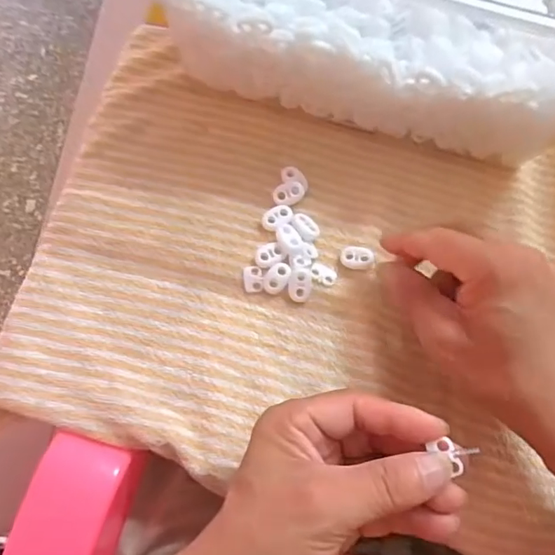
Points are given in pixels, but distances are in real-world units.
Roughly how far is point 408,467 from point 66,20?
43.82 inches

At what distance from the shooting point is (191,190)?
0.336 m

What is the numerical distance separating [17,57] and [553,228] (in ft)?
3.330

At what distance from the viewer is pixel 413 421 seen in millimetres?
222

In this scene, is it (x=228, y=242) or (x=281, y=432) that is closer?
(x=281, y=432)

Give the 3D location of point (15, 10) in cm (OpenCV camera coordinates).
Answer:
(-53.8, -54.8, 98.1)

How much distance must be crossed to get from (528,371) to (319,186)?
18.5 cm

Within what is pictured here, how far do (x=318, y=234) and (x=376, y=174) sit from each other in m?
0.072

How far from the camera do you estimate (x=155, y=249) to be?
321 millimetres

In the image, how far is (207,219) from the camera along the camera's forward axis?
0.329m

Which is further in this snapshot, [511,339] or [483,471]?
[483,471]

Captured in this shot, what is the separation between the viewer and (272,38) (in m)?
0.281

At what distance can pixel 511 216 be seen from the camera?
0.343 metres

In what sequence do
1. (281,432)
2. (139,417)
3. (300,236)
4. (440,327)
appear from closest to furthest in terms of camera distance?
(281,432), (440,327), (139,417), (300,236)

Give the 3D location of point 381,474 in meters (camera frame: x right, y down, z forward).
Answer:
(0.045, 0.085, 0.207)

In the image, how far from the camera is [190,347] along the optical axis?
30.2cm

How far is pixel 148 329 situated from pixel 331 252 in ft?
0.432

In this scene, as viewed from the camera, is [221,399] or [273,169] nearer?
[221,399]

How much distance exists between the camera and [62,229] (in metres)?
0.321

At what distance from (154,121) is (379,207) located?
176 millimetres

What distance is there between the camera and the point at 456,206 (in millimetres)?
344

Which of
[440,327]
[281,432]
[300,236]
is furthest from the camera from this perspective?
[300,236]

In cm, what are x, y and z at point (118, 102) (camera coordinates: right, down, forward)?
(-11.7, -12.8, 35.0)
